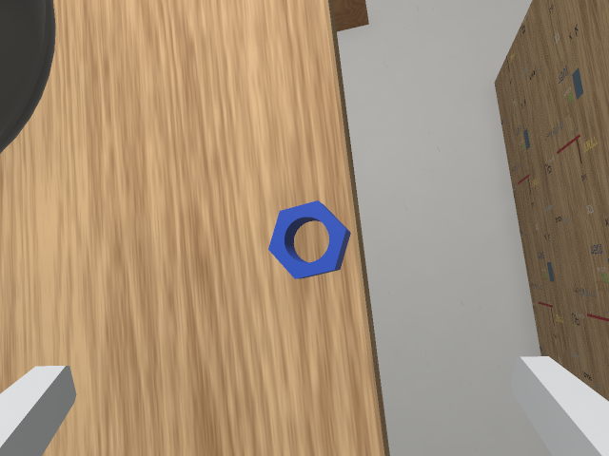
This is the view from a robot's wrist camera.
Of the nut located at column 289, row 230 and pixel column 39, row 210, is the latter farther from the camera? yes
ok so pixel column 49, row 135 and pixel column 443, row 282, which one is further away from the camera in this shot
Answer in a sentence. Looking at pixel column 49, row 135 and pixel column 443, row 282, the one further back is pixel column 443, row 282.
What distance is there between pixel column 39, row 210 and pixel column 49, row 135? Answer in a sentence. Measured point to point, pixel column 39, row 210 and pixel column 49, row 135 are 0.04 m apart.
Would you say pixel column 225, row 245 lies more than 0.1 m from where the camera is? yes
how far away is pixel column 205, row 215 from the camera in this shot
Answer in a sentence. The z-distance from the camera to pixel column 205, row 215 is 0.23 m.
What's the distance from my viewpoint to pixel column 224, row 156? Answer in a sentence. Looking through the camera, pixel column 224, row 156 is about 0.23 m away.
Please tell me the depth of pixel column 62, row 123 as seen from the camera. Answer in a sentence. The depth at pixel column 62, row 123 is 0.25 m.
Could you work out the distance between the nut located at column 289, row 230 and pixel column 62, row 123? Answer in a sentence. The estimated distance from pixel column 62, row 123 to the nut located at column 289, row 230 is 0.16 m.
